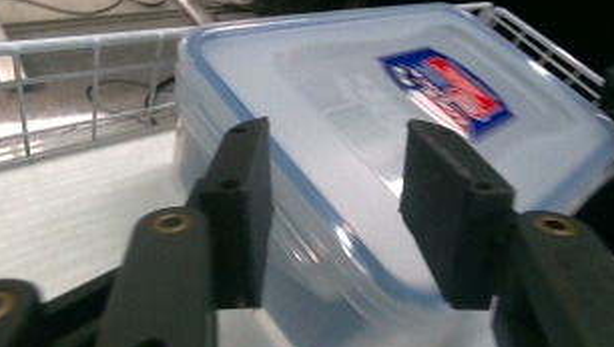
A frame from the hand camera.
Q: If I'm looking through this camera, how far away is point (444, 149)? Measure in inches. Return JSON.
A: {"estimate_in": 3.5}
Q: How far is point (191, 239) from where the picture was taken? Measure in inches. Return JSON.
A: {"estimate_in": 2.8}
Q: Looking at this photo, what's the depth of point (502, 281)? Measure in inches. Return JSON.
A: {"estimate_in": 3.1}
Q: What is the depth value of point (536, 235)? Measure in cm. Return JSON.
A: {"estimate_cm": 7.1}
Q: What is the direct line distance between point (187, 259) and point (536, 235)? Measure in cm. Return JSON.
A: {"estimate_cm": 5.6}
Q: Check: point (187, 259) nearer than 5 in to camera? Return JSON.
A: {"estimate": true}
